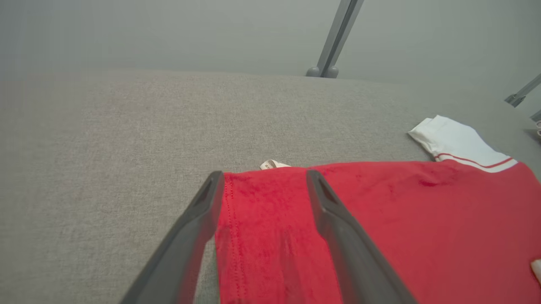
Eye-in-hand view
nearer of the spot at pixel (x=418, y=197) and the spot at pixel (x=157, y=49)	the spot at pixel (x=418, y=197)
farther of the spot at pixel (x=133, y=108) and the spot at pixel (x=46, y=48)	the spot at pixel (x=46, y=48)
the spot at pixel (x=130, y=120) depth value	23 centimetres
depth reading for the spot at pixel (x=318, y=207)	9 centimetres
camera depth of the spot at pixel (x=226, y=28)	51 centimetres
